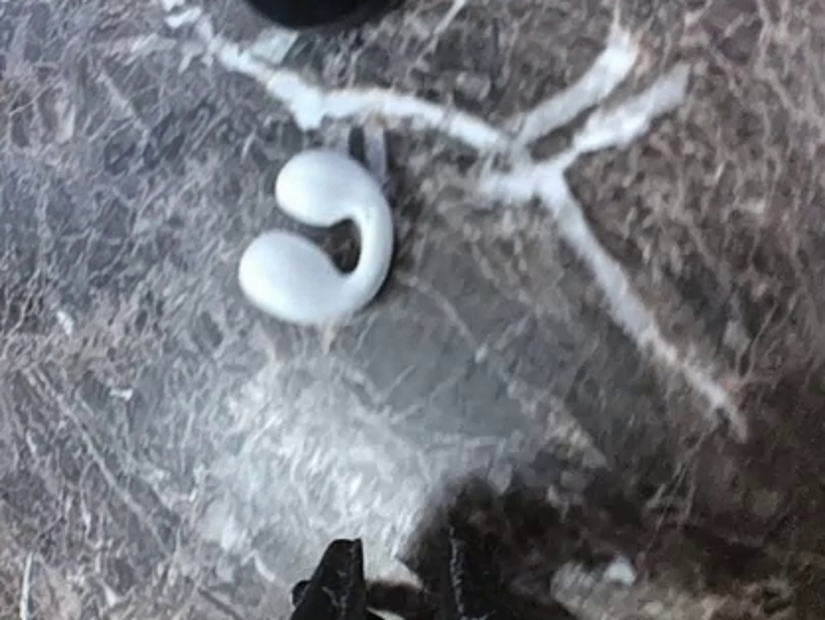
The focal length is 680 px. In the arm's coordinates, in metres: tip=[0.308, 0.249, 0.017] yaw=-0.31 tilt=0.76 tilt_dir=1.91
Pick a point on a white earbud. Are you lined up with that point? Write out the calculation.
White earbud: pixel (291, 277)
Going straight down, the gripper lands at: (399, 567)
Gap right in the image ≈ -0.017 m
Gap up in the image ≈ 0.045 m
Image right, in the arm's axes = (cos(yaw), sin(yaw)) = (cos(-0.31), sin(-0.31)) = (0.952, -0.305)
Image up, in the arm's axes = (-sin(yaw), cos(yaw)) = (0.305, 0.952)
Move = gap right · image right + gap up · image up = -0.017 · (0.952, -0.305) + 0.045 · (0.305, 0.952) = (-0.002, 0.048) m
New position = tip + move = (0.308, 0.249) + (-0.002, 0.048) = (0.306, 0.297) m
Distance to move = √((-0.002)² + 0.048²) = 0.048 m
Lined up (within 0.02 m)? 0.048 ≥ 0.02, so no
